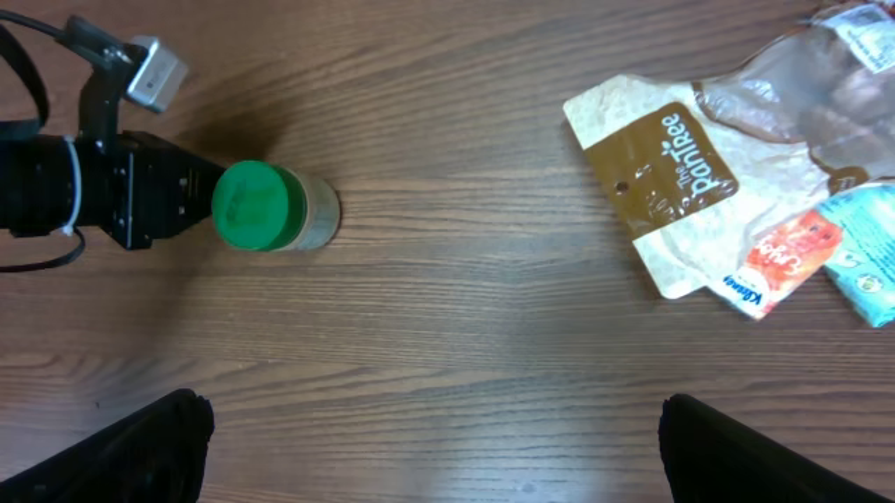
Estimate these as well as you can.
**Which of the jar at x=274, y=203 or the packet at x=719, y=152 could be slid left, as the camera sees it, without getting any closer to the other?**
the jar

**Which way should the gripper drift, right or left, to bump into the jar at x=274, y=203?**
left

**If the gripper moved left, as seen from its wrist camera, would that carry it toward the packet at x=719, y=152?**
no

